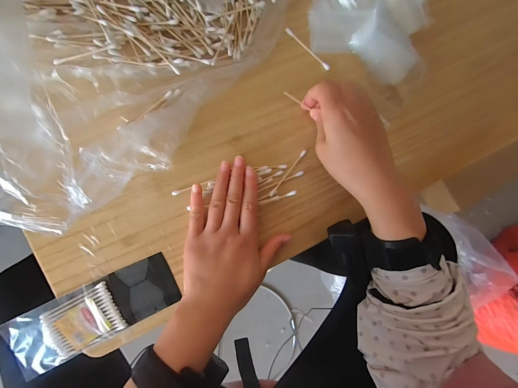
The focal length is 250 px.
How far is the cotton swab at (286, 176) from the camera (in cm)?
29.6
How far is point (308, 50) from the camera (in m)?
0.303
